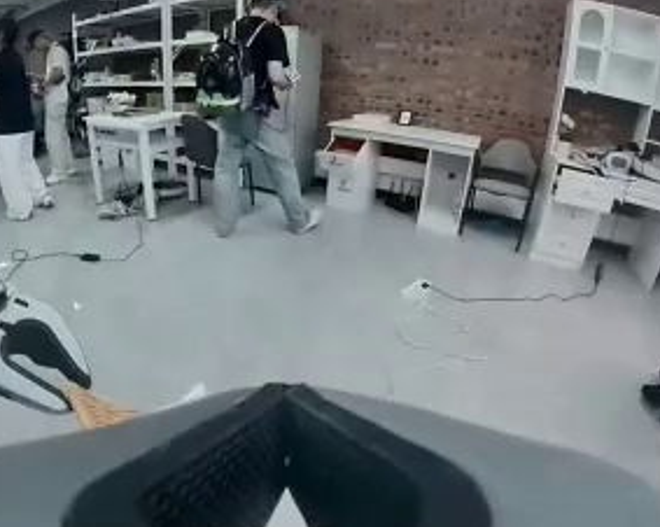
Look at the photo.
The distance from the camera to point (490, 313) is 6.4 feet.
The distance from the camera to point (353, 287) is 6.9 feet.
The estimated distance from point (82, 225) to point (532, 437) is 10.5 feet.
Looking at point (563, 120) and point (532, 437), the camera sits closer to point (532, 437).
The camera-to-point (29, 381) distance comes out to 0.8 feet.
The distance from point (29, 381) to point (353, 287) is 6.2 feet.
